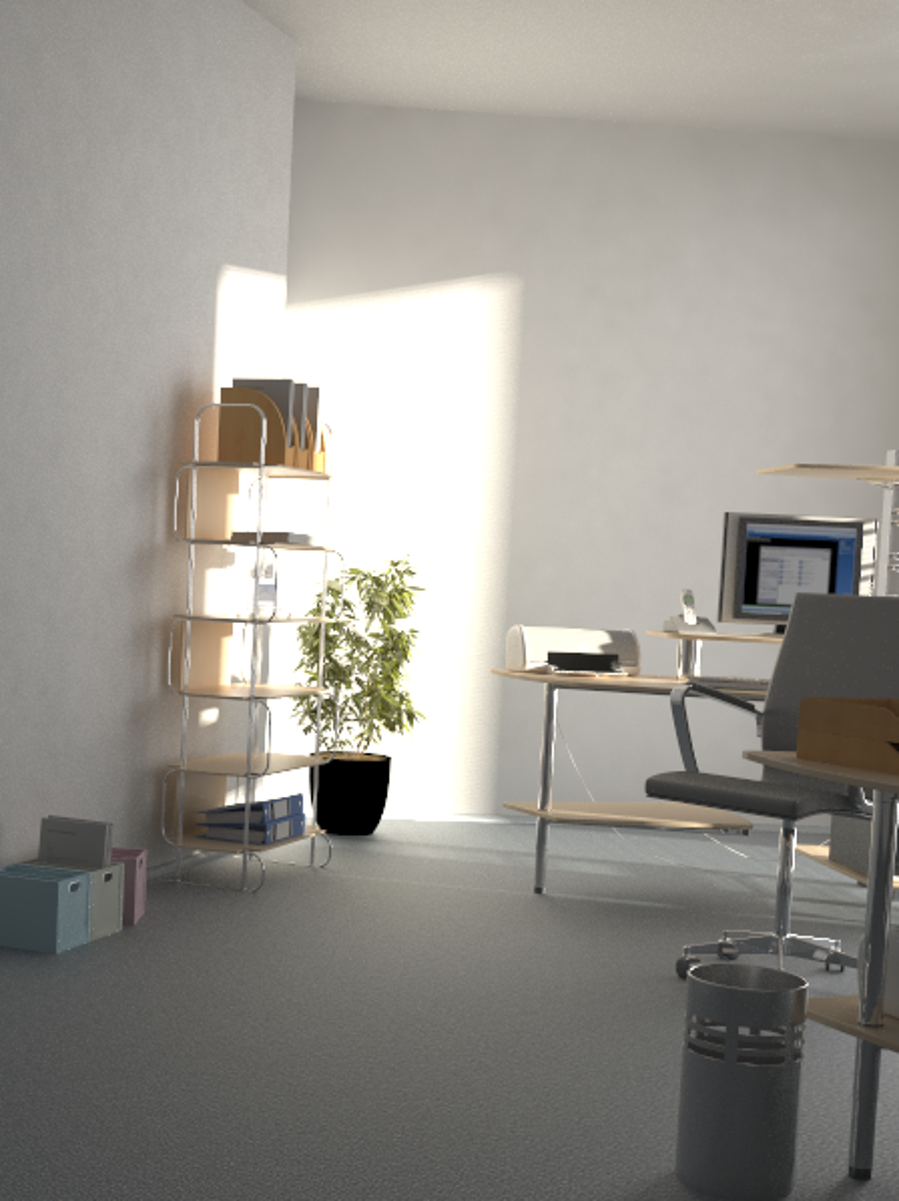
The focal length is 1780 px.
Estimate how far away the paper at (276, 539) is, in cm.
609.9
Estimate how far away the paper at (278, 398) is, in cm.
594.6
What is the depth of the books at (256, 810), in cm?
607.3
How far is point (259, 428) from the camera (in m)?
5.87
